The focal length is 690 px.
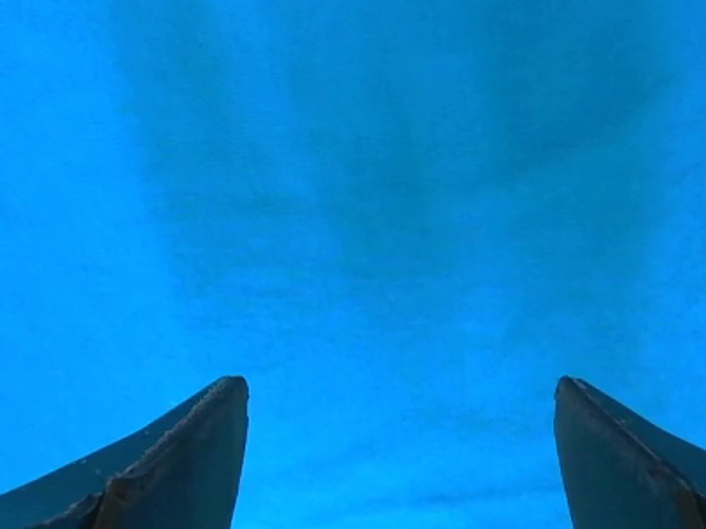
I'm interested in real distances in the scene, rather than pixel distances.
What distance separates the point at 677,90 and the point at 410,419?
116mm

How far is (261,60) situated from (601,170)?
9.1 centimetres

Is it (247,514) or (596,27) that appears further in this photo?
(247,514)

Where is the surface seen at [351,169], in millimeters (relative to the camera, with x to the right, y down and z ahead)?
(0, -25, 184)

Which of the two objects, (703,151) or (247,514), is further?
(247,514)

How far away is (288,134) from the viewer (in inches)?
7.25

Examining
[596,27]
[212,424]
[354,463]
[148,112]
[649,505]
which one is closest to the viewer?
[649,505]

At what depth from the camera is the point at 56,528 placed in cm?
7.2

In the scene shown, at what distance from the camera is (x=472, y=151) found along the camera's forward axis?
0.584 feet

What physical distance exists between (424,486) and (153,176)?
0.399 ft

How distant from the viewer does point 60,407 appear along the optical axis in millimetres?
220

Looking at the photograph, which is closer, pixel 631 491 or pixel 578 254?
pixel 631 491

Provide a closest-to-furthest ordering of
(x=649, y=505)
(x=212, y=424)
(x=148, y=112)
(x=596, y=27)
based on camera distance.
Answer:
(x=649, y=505)
(x=212, y=424)
(x=596, y=27)
(x=148, y=112)

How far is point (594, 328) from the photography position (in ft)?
0.61

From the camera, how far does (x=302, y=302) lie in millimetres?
198

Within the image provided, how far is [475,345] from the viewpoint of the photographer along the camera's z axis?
194 mm

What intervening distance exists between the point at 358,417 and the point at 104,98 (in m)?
0.11

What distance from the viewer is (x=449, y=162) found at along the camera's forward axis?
0.590 feet

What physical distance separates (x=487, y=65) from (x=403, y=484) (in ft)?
0.41

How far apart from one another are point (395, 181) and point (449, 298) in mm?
36

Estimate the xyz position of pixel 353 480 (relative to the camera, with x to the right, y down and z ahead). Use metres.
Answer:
(0.000, 0.068, 0.213)

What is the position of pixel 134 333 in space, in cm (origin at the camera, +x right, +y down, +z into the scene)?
(-6.5, 2.1, 20.8)

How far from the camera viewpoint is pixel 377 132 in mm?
180
